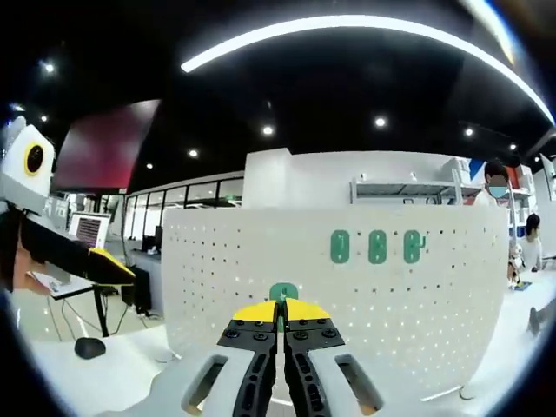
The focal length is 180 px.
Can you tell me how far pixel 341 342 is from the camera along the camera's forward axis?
0.187 ft

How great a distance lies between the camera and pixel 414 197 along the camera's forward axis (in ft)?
7.305

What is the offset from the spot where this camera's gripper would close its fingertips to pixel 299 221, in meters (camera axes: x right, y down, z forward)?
(0.015, -0.046, 0.130)

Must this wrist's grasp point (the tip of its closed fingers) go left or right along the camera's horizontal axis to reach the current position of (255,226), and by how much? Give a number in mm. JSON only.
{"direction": "left", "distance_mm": 50}

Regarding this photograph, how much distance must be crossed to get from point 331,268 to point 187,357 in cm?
39.1

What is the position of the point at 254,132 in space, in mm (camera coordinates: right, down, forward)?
(-459, -1418, 2908)

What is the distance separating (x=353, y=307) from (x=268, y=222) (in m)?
0.174

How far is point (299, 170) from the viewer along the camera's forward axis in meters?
2.914

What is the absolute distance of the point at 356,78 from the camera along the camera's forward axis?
165.8 cm

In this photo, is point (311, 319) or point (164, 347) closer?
point (311, 319)

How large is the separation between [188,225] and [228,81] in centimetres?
241.0

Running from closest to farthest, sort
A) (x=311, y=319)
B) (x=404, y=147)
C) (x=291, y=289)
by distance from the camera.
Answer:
1. (x=311, y=319)
2. (x=291, y=289)
3. (x=404, y=147)

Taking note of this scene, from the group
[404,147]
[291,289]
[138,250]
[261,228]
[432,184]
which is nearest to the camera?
[291,289]

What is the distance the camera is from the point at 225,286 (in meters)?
0.281

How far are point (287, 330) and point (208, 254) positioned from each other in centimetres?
26.6

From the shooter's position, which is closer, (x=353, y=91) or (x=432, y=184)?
(x=432, y=184)

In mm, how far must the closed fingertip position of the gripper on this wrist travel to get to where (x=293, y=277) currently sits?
124

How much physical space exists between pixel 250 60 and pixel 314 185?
2025mm

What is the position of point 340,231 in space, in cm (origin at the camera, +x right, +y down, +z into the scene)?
(7.9, 2.2, 23.6)

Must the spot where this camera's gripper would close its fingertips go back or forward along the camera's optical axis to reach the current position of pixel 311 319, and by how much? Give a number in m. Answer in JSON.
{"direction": "back", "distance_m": 0.047}

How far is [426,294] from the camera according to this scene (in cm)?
17.7

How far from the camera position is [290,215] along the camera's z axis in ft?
0.865

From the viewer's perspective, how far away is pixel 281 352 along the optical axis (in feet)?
0.754

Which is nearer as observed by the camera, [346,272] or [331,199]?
[346,272]

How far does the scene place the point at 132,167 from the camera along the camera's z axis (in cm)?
40.1

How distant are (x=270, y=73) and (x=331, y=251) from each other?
2378mm

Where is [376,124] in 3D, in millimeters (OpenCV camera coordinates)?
(1282, -1213, 2005)
